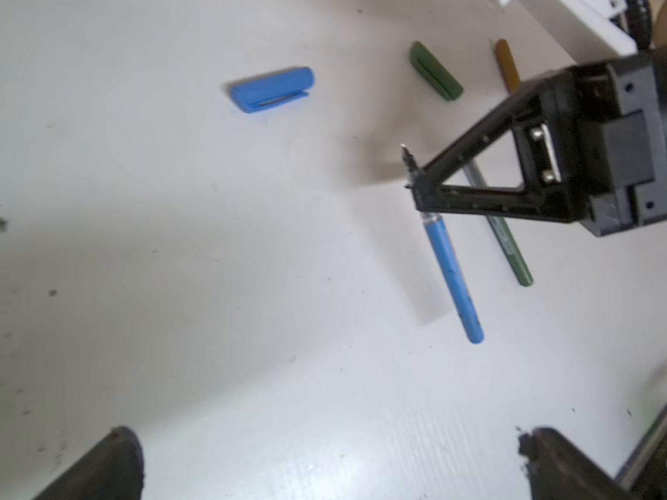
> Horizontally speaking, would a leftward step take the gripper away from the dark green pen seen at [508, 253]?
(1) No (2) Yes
(2)
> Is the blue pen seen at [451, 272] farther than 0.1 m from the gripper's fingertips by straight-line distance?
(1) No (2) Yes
(2)
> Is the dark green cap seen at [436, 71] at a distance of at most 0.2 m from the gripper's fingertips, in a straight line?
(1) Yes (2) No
(2)
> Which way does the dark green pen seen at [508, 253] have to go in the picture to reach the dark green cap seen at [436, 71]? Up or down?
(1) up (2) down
(1)
